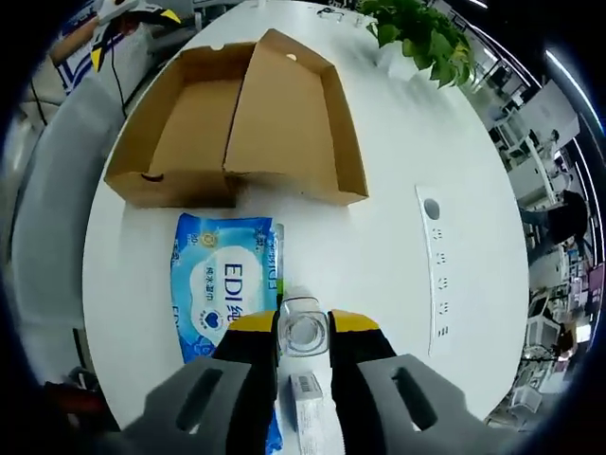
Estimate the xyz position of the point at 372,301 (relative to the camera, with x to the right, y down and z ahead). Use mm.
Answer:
(88, 100, 232)

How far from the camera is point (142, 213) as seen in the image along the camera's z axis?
0.694 feet

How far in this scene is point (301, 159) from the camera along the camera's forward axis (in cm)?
22.6

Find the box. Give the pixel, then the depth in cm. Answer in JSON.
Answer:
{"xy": [237, 123], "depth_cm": 17.4}

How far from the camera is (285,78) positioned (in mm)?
251

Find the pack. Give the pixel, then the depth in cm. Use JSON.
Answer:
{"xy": [222, 284], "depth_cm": 17.4}

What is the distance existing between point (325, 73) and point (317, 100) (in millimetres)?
99

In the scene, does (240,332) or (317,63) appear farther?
(317,63)

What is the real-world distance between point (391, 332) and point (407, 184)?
0.23 m

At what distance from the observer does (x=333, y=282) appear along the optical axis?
0.23 metres

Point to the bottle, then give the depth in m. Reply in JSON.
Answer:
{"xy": [303, 332], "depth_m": 0.095}

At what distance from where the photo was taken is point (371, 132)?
1.051ft

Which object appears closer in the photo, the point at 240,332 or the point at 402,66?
the point at 240,332

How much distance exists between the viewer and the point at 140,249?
198 millimetres

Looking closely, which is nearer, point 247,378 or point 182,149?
point 247,378

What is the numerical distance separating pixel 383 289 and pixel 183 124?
399 mm

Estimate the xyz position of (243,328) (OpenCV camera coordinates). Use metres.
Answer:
(-0.029, 0.051, 0.084)

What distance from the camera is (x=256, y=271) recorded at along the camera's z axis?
18.3 cm

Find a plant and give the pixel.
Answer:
[421,38]

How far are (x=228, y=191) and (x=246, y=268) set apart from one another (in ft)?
0.26

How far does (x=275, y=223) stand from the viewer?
240 millimetres
